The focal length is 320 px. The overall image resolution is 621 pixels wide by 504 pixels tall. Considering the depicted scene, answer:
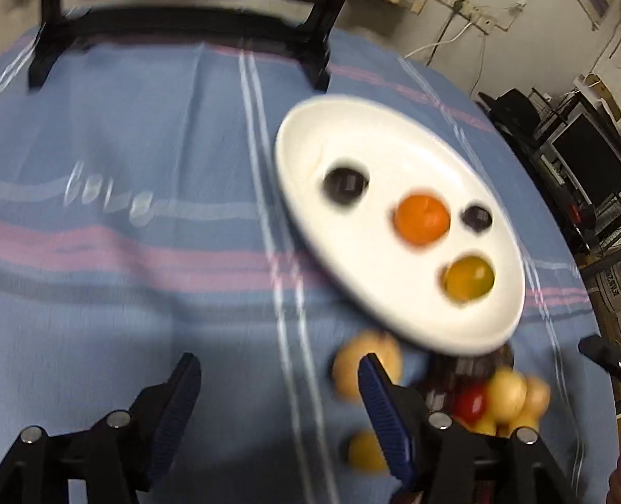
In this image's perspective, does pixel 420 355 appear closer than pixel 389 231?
Yes

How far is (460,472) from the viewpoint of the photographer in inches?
2.05

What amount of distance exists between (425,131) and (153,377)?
34.6cm

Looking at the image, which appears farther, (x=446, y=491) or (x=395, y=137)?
(x=395, y=137)

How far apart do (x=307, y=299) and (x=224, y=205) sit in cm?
8.3

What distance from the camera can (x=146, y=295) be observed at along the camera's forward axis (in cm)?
14.8

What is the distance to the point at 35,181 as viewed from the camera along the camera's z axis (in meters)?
0.15

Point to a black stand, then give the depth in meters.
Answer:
[185,12], 0.277 meters

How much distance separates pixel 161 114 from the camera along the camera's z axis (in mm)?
229

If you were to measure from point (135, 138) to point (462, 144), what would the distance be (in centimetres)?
41.3

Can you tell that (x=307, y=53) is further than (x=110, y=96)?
Yes

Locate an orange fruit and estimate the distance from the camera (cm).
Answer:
[422, 219], 22.4 cm

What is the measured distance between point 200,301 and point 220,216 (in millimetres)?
62

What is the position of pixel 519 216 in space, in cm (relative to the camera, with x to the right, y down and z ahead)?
(29.4, -5.5, 37.1)

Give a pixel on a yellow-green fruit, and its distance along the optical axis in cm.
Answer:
(468, 277), 21.5 cm

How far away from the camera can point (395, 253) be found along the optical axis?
234 mm

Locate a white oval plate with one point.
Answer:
(320, 135)

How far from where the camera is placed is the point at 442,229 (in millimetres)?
229

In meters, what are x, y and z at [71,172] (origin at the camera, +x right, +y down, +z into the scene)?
(-0.161, -0.059, 0.167)

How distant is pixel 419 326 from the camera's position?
0.17m

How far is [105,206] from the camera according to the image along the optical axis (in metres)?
0.16
